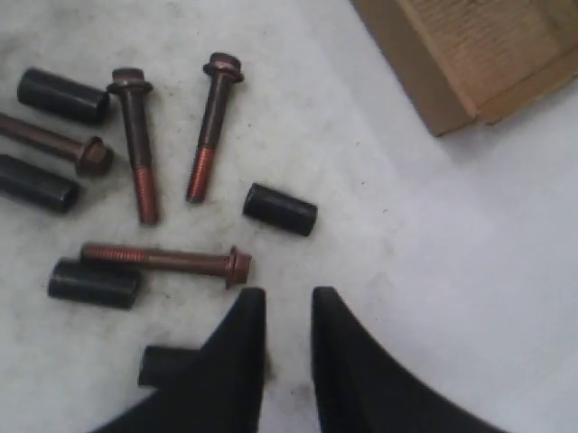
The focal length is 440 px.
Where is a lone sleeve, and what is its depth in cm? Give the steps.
Location: (281, 210)
Endpoints: (245, 197), (315, 222)
Size in pixels = √((315 - 245)² + (222 - 197)²) = 74 px
Physical size ≈ 3.5 cm
Distance from the camera = focal length × physical size / size in pixels = 440 × 3.5 / 74 = 20.8 cm
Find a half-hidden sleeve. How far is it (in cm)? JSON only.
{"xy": [167, 365], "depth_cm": 19.0}
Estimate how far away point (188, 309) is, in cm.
20.7
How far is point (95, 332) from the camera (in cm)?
19.9
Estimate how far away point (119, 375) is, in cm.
19.9
